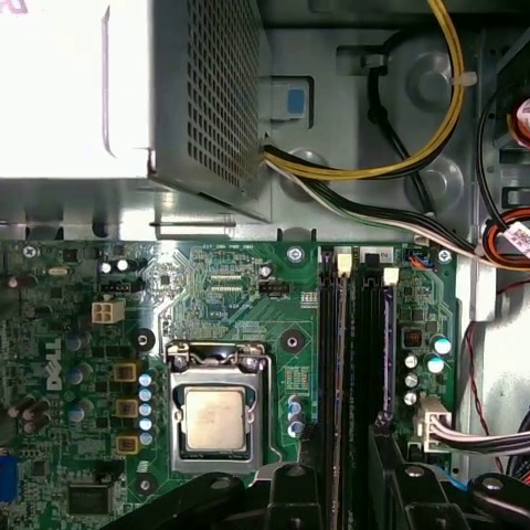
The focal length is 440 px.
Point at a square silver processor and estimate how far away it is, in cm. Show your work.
Pixel: (214, 409)
Opposite edges: (214, 388), (214, 451)
Apparent span = 451 - 388 = 63 px
Actual span ~ 3.2 cm
Depth = focal length * actual span / apparent span = 440 * 3.2 / 63 = 22.3 cm
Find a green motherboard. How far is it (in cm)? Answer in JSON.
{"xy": [82, 353], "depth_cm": 21.9}
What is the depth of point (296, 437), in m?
0.219
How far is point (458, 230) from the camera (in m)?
0.222
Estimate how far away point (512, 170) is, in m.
0.216
